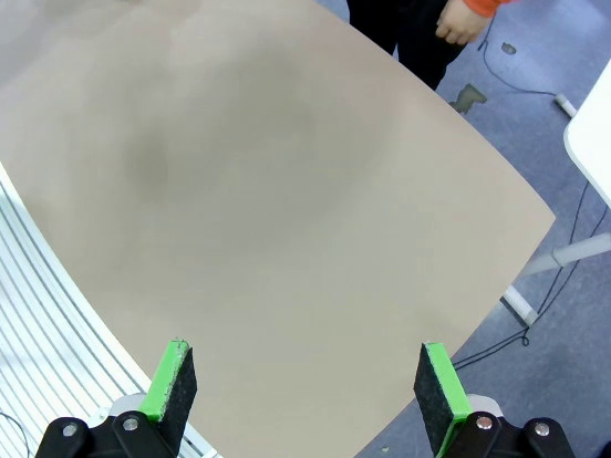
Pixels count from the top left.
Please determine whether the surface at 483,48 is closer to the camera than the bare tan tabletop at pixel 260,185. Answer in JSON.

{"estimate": false}

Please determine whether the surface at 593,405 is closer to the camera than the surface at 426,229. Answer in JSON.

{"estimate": false}

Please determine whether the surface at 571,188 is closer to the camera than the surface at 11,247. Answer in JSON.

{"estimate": false}

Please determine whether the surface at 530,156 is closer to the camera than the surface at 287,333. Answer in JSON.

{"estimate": false}

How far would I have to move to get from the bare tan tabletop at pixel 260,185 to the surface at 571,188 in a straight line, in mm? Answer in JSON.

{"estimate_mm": 1645}

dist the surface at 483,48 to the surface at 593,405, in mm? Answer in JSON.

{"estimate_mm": 1762}

